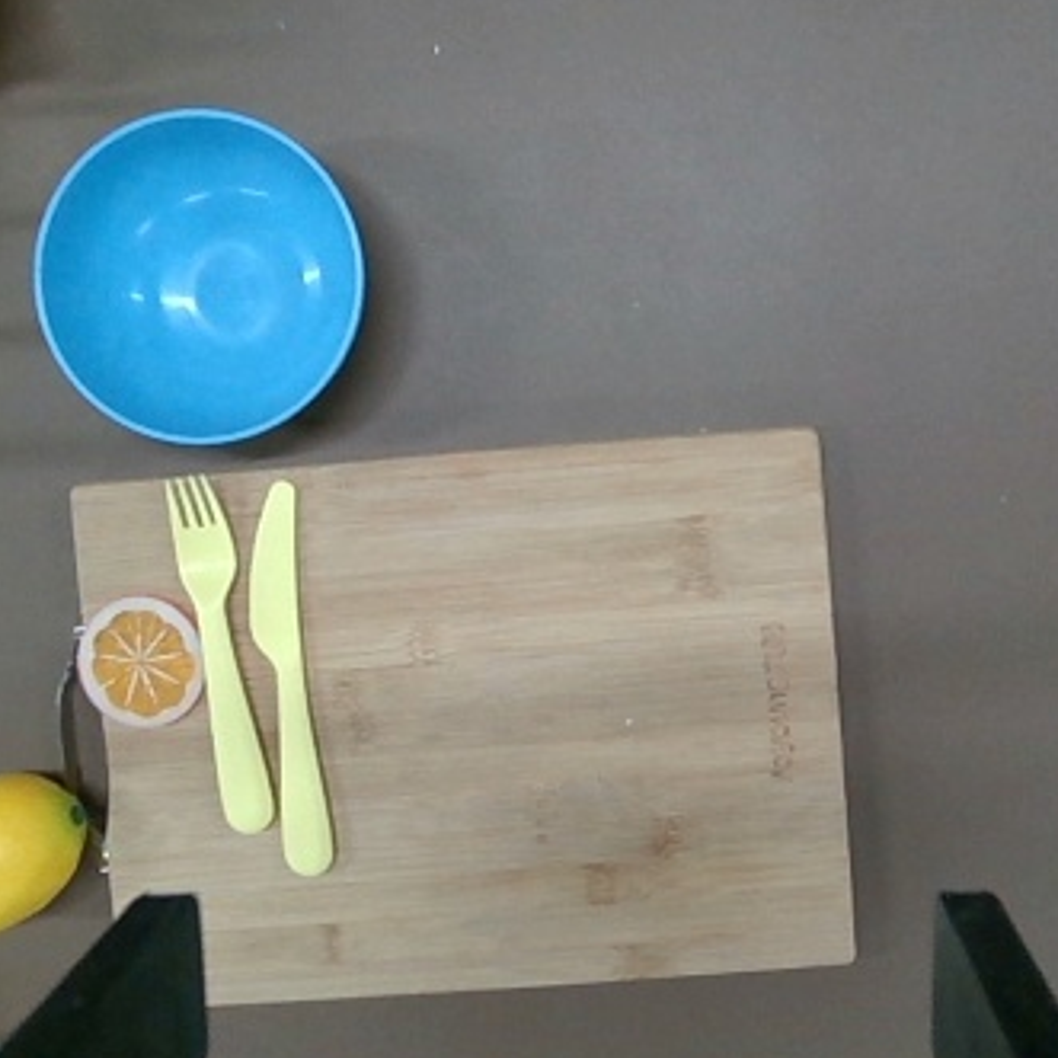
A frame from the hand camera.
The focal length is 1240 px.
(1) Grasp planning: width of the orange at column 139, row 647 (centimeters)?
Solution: That'd be about 5.6 cm.
